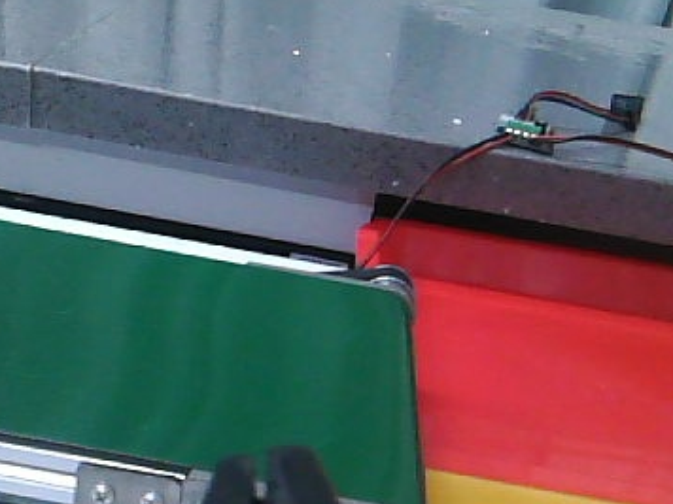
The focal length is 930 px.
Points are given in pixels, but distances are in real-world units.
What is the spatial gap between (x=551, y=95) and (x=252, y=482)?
1.796ft

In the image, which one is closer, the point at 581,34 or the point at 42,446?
the point at 42,446

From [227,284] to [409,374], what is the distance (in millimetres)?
91

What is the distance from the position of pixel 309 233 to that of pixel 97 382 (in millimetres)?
297

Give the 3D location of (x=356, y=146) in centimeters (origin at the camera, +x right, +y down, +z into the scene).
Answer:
(1.2, -6.3, 56.2)

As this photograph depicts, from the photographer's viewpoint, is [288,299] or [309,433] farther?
[288,299]

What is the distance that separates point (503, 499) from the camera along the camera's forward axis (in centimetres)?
37.8

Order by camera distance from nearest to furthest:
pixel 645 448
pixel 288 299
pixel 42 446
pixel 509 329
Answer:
pixel 42 446
pixel 288 299
pixel 645 448
pixel 509 329

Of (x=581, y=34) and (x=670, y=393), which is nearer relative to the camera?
(x=670, y=393)

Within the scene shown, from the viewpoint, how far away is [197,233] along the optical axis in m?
0.610

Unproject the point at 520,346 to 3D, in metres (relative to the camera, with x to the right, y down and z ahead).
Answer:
(0.105, 0.054, 0.544)

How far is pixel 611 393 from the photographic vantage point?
51.6cm

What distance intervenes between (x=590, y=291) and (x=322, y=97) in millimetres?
209

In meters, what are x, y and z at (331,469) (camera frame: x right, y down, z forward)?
(-0.002, 0.071, 0.303)

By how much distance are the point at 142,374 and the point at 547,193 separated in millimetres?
317

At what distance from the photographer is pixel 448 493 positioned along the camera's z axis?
1.240 ft

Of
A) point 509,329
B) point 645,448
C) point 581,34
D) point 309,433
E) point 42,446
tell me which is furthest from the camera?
point 581,34

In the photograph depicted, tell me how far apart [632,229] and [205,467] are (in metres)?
0.369

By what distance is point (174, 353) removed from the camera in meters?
0.347

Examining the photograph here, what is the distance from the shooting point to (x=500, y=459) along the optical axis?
1.445ft

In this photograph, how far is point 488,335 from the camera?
551 millimetres

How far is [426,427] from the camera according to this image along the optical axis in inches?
17.83

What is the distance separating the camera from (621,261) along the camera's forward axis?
593 mm
